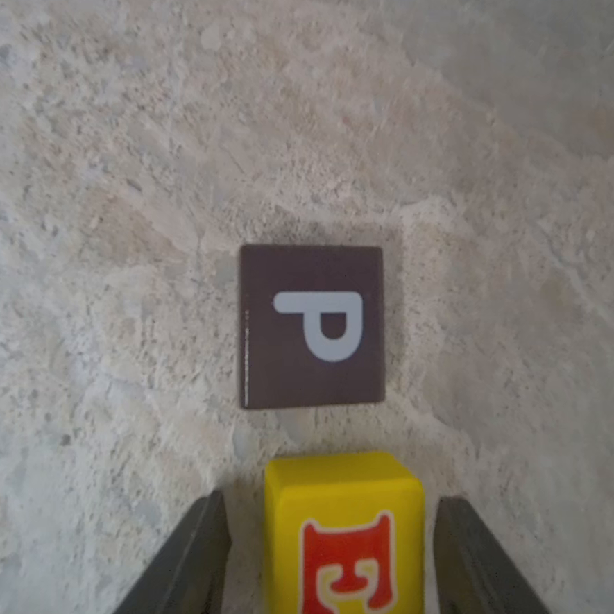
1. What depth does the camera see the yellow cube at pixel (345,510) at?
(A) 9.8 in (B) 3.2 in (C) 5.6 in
B
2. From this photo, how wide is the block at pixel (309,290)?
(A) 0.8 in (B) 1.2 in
B
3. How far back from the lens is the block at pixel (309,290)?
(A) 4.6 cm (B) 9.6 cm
B
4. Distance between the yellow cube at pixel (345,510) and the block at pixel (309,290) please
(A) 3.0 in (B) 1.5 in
B
